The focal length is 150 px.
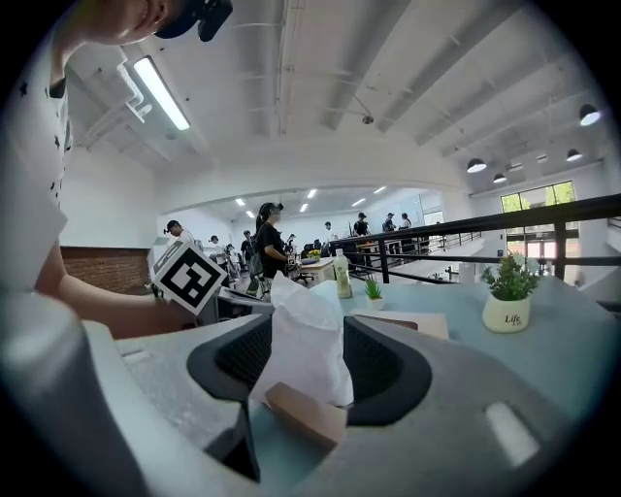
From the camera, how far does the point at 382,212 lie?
16.828ft

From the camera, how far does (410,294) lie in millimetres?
503

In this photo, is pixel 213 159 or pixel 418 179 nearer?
pixel 213 159

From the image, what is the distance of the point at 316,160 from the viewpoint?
288.1cm

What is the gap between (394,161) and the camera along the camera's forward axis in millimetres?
3247

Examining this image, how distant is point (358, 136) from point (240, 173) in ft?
9.85

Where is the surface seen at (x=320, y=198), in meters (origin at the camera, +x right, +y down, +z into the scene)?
(0.478, -1.798, 5.295)

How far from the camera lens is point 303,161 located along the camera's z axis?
2.83 meters

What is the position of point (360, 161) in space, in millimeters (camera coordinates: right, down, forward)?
(1237, -2004, 3064)

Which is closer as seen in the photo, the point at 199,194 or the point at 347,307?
the point at 347,307

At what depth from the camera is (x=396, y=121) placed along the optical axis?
272.1 centimetres

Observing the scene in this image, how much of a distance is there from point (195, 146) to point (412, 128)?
5.37m

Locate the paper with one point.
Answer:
[309, 340]

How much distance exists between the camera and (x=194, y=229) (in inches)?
143.66

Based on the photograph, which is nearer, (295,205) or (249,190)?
(249,190)

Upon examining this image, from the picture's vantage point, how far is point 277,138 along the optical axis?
276.0 centimetres

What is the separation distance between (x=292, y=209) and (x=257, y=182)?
2.43m

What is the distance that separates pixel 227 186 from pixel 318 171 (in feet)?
6.16
